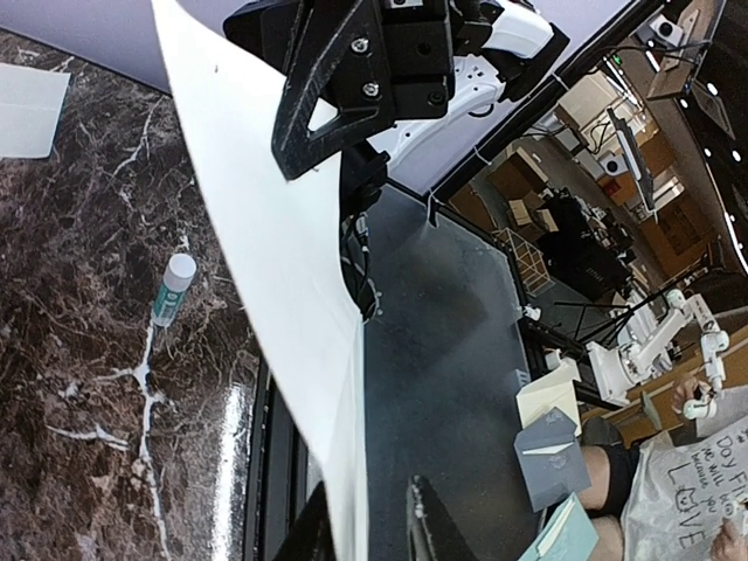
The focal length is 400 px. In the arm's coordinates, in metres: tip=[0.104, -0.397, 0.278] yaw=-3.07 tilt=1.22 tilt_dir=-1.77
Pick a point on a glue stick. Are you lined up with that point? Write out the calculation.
Glue stick: at (180, 271)
Going straight down, the gripper lands at: (178, 528)
Error right in the picture: about -0.056 m
Error up in the picture: about 0.178 m
Picture right, in the arm's axes = (cos(yaw), sin(yaw)) = (cos(-3.07), sin(-3.07)) = (-0.997, -0.072)
Picture up, in the arm's axes = (-sin(yaw), cos(yaw)) = (0.072, -0.997)
Move = error right * picture right + error up * picture up = -0.056 * (-0.997, -0.072) + 0.178 * (0.072, -0.997) = (0.069, -0.173) m
New position = tip + move = (0.104, -0.397) + (0.069, -0.173) = (0.173, -0.570) m
Distance to move = sqrt(0.069^2 + (-0.173)^2) = 0.186 m
Lined up (within 0.02 m)? 0.186 >= 0.02, so no
